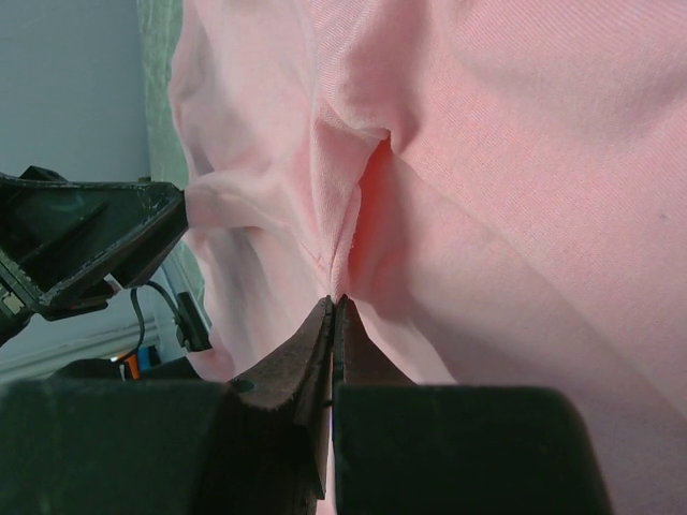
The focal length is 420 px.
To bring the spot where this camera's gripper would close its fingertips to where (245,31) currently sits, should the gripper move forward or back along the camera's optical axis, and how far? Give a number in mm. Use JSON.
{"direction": "forward", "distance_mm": 57}

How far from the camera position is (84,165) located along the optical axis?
0.508 m

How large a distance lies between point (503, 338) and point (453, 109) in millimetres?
65

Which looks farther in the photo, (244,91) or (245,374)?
(244,91)

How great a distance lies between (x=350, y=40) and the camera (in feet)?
0.376

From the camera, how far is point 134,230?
0.222 metres

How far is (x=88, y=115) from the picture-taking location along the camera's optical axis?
46.9cm

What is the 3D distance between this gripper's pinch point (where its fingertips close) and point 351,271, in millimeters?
21

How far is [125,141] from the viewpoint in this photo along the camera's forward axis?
0.511m

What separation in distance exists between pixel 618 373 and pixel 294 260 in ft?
0.500

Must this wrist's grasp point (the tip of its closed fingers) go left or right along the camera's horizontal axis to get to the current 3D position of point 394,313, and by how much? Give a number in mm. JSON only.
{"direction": "right", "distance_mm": 21}

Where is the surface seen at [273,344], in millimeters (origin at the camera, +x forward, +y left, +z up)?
(271, 50, -57)

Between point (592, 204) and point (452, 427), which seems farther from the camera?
point (592, 204)

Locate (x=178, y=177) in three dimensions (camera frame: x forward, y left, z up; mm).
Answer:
(396, 163, 73)

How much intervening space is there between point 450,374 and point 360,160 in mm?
78

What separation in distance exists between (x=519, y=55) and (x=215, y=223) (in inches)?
7.89

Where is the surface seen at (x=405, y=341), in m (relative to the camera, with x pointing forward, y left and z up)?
(0.159, -0.020, -0.032)

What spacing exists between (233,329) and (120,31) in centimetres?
33.4

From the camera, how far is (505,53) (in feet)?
0.295

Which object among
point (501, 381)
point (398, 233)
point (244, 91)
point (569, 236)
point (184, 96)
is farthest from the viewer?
point (184, 96)

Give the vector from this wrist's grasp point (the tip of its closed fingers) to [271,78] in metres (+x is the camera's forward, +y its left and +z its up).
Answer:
(0.047, 0.032, 0.101)

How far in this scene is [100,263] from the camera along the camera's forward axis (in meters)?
0.215

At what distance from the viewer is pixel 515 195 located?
0.335ft

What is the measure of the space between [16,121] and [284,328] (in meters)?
0.413

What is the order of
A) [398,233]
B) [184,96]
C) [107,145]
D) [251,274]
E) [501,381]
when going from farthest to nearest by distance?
[107,145], [184,96], [251,274], [398,233], [501,381]

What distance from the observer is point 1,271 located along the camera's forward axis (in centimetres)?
20.7

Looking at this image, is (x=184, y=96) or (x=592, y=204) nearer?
(x=592, y=204)
